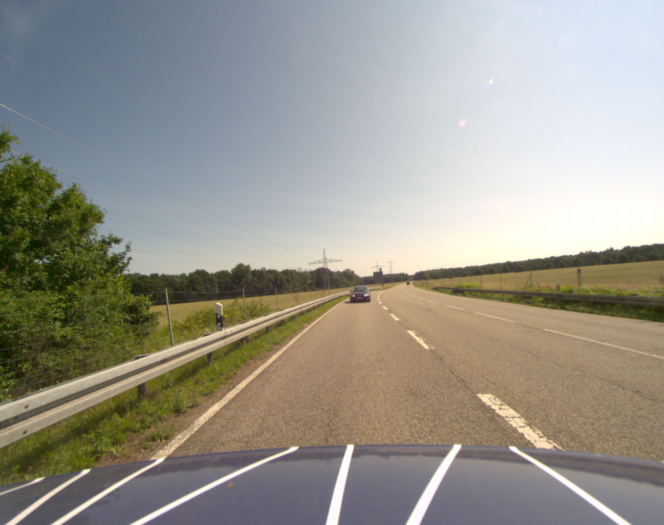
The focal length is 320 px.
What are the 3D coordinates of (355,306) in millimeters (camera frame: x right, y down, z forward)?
(1921, 3340, 23459)

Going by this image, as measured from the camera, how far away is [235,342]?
22.3 ft

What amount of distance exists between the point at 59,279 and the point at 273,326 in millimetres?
5063

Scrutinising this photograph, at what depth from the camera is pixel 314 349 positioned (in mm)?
8139

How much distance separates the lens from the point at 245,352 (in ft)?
24.6

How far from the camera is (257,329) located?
842 cm

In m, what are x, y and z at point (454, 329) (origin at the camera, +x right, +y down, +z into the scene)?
(4.40, 2.38, 10.83)

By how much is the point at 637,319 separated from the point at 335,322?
37.3ft

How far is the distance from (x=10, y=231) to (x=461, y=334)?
11745mm

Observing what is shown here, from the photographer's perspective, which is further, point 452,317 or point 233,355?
point 452,317

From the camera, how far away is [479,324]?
11924 mm

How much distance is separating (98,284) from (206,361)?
4.24 m

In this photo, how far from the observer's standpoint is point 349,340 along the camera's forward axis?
9.29 meters

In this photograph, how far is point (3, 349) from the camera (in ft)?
18.4

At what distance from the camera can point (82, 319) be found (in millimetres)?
6951

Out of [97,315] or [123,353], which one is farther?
[123,353]

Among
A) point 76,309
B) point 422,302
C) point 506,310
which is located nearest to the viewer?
point 76,309

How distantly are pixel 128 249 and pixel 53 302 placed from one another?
211 cm

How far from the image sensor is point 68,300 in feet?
22.8

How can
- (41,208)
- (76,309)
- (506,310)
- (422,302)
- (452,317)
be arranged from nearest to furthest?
(76,309), (41,208), (452,317), (506,310), (422,302)

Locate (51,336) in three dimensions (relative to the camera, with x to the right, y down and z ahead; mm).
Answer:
(-4956, 1341, 5881)

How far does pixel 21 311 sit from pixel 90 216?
348cm
